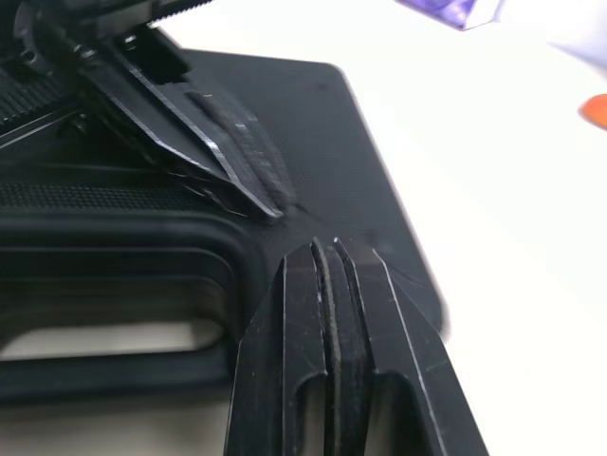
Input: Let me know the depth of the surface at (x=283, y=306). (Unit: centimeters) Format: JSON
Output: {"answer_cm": 6.6}
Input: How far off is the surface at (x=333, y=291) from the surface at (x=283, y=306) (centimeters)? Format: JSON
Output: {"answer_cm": 1.0}
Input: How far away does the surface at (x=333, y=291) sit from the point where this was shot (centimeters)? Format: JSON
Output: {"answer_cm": 6.9}
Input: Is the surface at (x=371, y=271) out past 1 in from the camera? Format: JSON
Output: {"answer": true}
